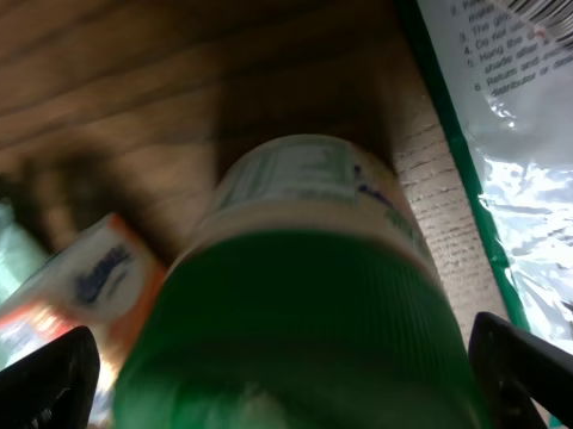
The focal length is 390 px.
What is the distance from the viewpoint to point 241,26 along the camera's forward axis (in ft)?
0.361

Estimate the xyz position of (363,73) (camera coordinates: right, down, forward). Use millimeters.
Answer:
(22, -41, 113)

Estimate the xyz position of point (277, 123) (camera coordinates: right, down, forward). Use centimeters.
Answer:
(-0.3, -2.9, 12.2)

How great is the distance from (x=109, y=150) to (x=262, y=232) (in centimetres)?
8.5

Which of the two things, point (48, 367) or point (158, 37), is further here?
point (158, 37)

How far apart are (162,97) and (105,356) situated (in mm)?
81

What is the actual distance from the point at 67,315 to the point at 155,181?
0.173 feet

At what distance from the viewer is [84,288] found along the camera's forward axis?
113mm

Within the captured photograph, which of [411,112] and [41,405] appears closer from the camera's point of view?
[41,405]

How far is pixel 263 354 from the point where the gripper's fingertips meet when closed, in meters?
0.042

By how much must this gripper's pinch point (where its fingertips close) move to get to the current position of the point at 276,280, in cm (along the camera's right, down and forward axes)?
(0.2, -2.3, -3.0)

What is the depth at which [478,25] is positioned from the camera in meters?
0.097

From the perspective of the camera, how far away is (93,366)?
0.094 meters

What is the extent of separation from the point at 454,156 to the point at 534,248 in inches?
1.58

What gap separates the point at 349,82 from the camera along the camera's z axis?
115 mm

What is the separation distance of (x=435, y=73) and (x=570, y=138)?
0.136 ft

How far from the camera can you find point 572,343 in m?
0.139

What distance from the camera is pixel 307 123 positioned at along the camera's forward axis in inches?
4.78

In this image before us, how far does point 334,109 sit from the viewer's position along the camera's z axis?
119mm

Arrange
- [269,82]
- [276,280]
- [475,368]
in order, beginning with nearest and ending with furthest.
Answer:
[276,280] < [475,368] < [269,82]

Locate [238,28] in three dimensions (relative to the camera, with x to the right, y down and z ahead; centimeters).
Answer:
(-1.4, -5.4, 11.0)

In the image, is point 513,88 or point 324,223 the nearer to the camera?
point 324,223

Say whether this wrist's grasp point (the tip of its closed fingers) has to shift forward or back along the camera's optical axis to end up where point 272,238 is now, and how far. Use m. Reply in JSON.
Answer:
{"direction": "back", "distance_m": 0.022}

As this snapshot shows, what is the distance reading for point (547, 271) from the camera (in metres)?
0.129

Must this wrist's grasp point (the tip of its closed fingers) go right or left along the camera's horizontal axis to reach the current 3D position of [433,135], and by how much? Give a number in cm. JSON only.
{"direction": "right", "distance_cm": 4.8}

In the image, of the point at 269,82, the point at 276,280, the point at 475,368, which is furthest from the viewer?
the point at 269,82

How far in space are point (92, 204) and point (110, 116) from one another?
0.037 meters
